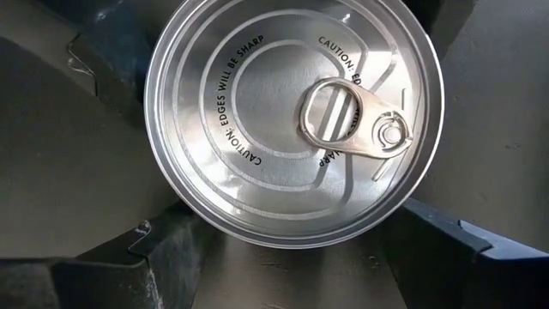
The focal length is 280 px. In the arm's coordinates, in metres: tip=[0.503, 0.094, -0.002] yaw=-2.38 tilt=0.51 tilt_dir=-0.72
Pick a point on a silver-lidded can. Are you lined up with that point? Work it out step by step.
Silver-lidded can: pixel (268, 164)
Going straight down, the gripper lands at: (301, 201)
Gap right in the image ~ -0.012 m
Gap up in the image ~ 0.011 m
Image right, in the arm's axes = (cos(yaw), sin(yaw)) = (cos(-2.38), sin(-2.38)) = (-0.724, -0.690)
Image up, in the arm's axes = (-sin(yaw), cos(yaw)) = (0.690, -0.724)
Move = gap right * image right + gap up * image up = -0.012 * (-0.724, -0.690) + 0.011 * (0.690, -0.724) = (0.016, 0.000) m
New position = tip + move = (0.503, 0.094) + (0.016, 0.000) = (0.519, 0.094) m
Distance to move = sqrt(0.016**2 + 0.000**2) = 0.016 m
Lined up (within 0.02 m)? 0.016 < 0.02, so yes
